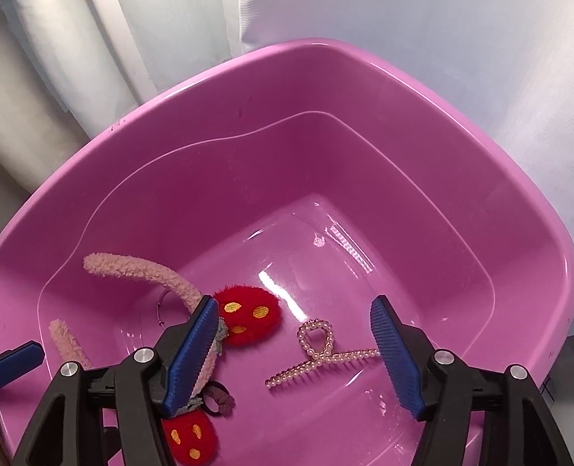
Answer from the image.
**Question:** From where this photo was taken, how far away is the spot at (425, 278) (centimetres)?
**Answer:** ~21.4 cm.

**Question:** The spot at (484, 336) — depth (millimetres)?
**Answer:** ~125 mm.

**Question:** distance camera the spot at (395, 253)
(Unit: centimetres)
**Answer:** ~24.3 cm.

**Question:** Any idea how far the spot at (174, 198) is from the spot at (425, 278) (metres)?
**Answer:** ~0.224 m.

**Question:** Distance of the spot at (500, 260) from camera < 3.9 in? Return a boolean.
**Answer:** False

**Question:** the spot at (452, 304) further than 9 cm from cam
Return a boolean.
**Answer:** True

